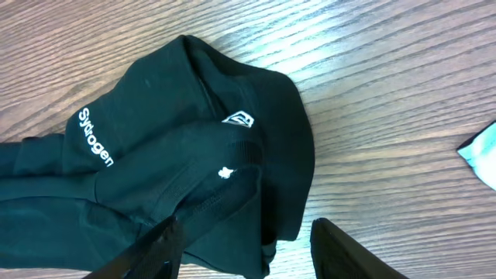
### From the tips of the fingers, how far is it to the black garment at 97,180? In centimetres, please. Digits only.
19.5

